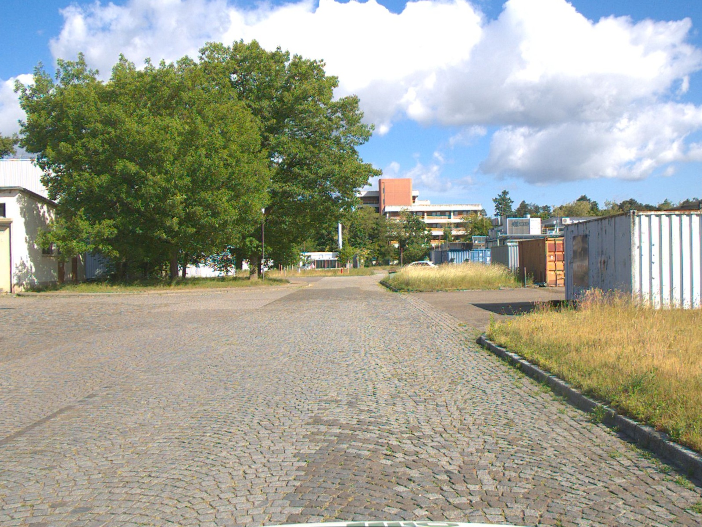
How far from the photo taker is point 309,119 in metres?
59.4

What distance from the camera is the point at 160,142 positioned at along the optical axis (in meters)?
37.6

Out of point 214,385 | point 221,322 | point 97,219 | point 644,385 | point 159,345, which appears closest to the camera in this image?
point 644,385

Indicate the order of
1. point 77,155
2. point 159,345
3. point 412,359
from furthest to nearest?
point 77,155, point 159,345, point 412,359

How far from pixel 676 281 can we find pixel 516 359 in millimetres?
8577

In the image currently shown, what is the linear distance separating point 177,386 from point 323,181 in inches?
1723

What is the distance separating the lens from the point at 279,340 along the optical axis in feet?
47.3

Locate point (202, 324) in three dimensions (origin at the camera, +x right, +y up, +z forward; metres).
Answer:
(-3.93, -1.53, 18.76)

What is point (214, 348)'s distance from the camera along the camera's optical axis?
44.3 ft

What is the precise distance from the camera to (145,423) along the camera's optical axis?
715 cm

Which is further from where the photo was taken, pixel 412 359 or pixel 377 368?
pixel 412 359

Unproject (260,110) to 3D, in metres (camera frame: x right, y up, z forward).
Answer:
(-6.51, 10.52, 51.09)

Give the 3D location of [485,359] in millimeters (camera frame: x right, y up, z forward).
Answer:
(2239, -1524, 11708)

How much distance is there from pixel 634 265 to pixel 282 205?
3720 centimetres

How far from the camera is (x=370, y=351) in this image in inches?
492

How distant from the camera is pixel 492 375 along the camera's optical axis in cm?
1013

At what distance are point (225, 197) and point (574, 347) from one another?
104ft

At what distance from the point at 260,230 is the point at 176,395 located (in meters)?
47.1

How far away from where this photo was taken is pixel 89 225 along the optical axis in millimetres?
39279

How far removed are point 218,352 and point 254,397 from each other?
4.66 meters

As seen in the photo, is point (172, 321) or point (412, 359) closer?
point (412, 359)

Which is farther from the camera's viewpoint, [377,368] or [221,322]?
[221,322]

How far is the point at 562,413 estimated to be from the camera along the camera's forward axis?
7.40 m
